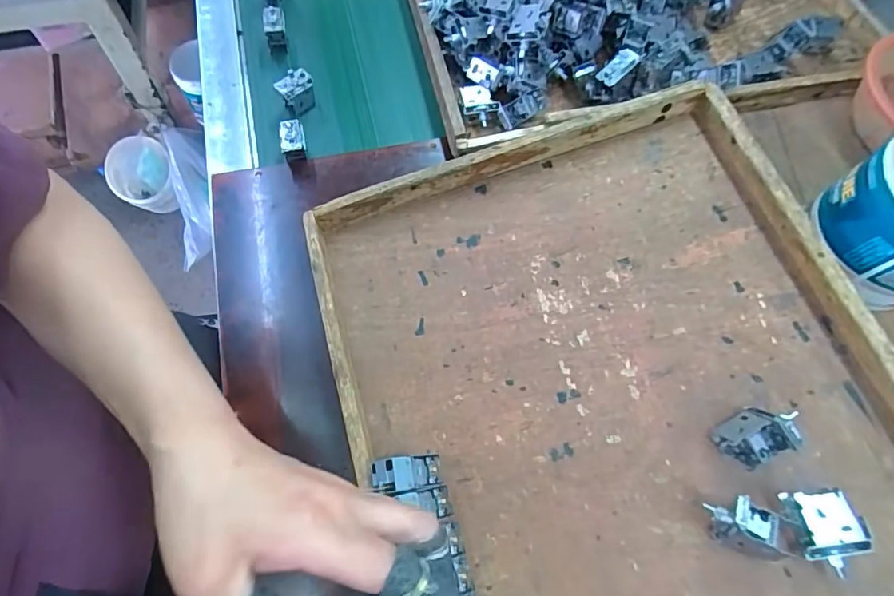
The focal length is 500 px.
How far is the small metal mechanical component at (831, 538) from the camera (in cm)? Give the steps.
Edges: (782, 492), (842, 576)
Real span ~ 6.9 cm
Span in the image = sqrt((842 - 782)**2 + (576 - 492)**2) = 103 px
Distance from the camera = focal length * real span / span in the image = 500 * 6.9 / 103 = 33.5 cm
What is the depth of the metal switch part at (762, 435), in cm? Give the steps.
Edges: (717, 450), (797, 413)
Real span ~ 6.3 cm
Span in the image = sqrt((797 - 717)**2 + (450 - 413)**2) = 88 px
Distance from the camera = focal length * real span / span in the image = 500 * 6.3 / 88 = 35.8 cm
